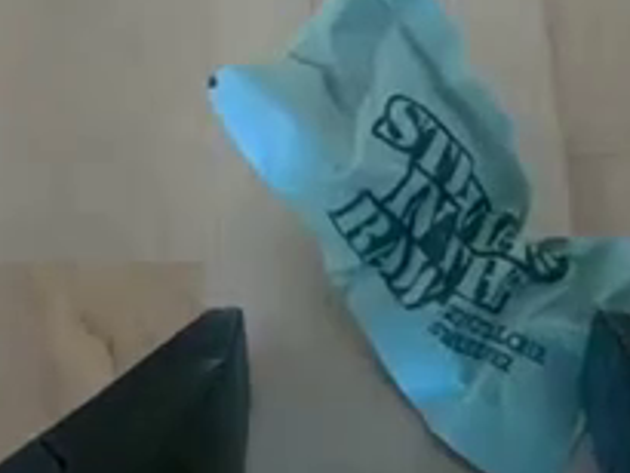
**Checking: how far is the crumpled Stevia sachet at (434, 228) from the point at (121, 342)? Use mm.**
37 mm

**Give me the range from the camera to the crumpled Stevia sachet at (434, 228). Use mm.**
106 mm

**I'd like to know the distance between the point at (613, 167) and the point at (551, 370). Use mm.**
28 mm

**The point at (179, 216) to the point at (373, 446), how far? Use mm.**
35 mm

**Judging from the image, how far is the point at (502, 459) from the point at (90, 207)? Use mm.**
55 mm

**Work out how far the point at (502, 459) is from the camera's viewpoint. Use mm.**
105 mm

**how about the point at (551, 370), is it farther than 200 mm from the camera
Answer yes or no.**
no

